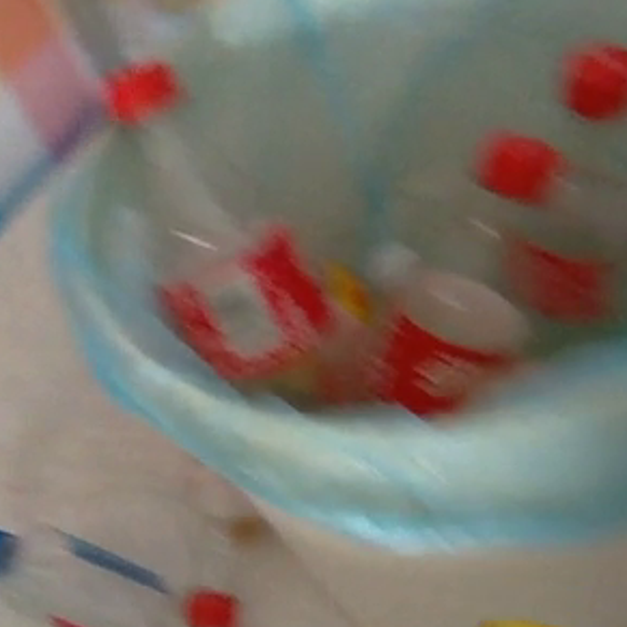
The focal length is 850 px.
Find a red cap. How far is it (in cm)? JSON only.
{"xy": [143, 87], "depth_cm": 32.9}
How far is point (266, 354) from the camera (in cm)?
34.1
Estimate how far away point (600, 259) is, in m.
0.39
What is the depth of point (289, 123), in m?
0.41
